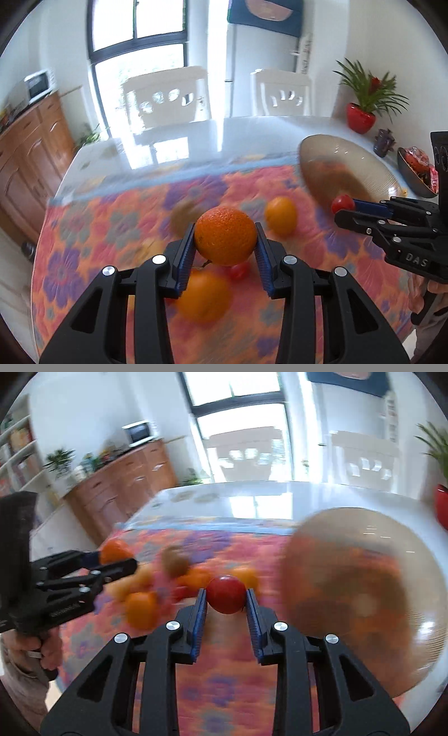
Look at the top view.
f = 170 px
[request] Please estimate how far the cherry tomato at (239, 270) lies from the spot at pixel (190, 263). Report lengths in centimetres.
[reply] 12.2cm
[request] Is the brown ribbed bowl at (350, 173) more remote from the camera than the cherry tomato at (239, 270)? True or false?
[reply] true
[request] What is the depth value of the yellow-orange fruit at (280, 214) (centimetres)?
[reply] 22.5cm
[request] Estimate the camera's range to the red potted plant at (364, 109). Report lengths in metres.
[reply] 0.530m
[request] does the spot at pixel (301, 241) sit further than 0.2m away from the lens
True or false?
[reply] true
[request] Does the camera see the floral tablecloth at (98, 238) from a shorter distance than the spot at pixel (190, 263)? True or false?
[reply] false
